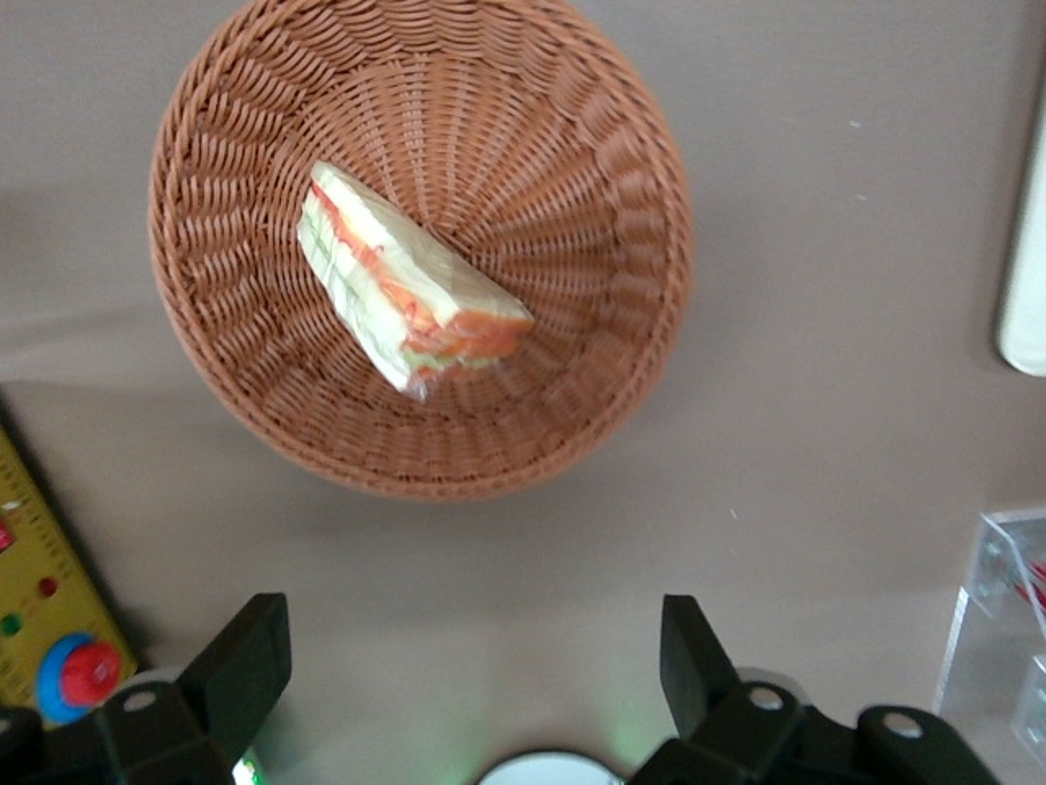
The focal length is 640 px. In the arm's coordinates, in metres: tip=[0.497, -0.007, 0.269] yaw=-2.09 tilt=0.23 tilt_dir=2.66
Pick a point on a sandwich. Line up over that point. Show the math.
Sandwich: at (407, 282)
Going straight down, the gripper lands at: (500, 348)
Offset right in the image ≈ -0.041 m
Offset up in the image ≈ 0.049 m
Image right, in the arm's axes = (cos(yaw), sin(yaw)) = (cos(-2.09), sin(-2.09)) = (-0.496, -0.868)
Image up, in the arm's axes = (-sin(yaw), cos(yaw)) = (0.868, -0.496)
Move = offset right * image right + offset up * image up = -0.041 * (-0.496, -0.868) + 0.049 * (0.868, -0.496) = (0.063, 0.011) m
Goal = tip + move = (0.497, -0.007) + (0.063, 0.011) = (0.560, 0.004) m
Distance to move = sqrt(0.063^2 + 0.011^2) = 0.064 m
Lined up to begin with (within 0.02 m)? 0.064 >= 0.02, so no
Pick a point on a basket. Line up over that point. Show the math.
Basket: at (638, 198)
Going straight down, the gripper lands at: (500, 348)
Offset right in the image ≈ 0.078 m
Offset up in the image ≈ 0.079 m
Image right, in the arm's axes = (cos(yaw), sin(yaw)) = (cos(-2.09), sin(-2.09)) = (-0.496, -0.868)
Image up, in the arm's axes = (-sin(yaw), cos(yaw)) = (0.868, -0.496)
Move = offset right * image right + offset up * image up = 0.078 * (-0.496, -0.868) + 0.079 * (0.868, -0.496) = (0.030, -0.107) m
Goal = tip + move = (0.497, -0.007) + (0.030, -0.107) = (0.527, -0.114) m
Distance to move = sqrt(0.030^2 + (-0.107)^2) = 0.111 m
Lined up to begin with (within 0.02 m)? 0.111 >= 0.02, so no
